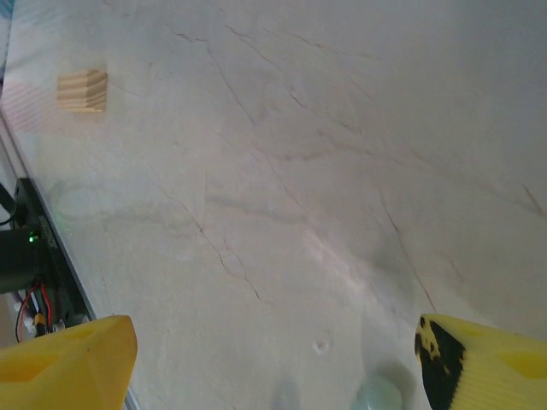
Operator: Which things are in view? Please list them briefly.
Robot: Wooden block, yellow gripper fingers, veined surface, pale rounded object, dark equipment, wires.
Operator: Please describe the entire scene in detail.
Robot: The view looks down on a pale, marble-patterned surface with reddish-brown veins, where a small wooden block rests towards the upper left and a pale, translucent rounded object sits near the bottom. Two yellow gripper fingers enter from the lower corners, the right one bearing a black patch. Dark equipment with a green light and red and black wires is visible along the left edge.
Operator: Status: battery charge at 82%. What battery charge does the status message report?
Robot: The reported battery charge is 82%.
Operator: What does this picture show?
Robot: The picture shows a robot gripper's yellow fingers over a pale, veined surface with a small wooden block on it.
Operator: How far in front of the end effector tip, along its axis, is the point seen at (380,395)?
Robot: Approx. 1.1 cm.
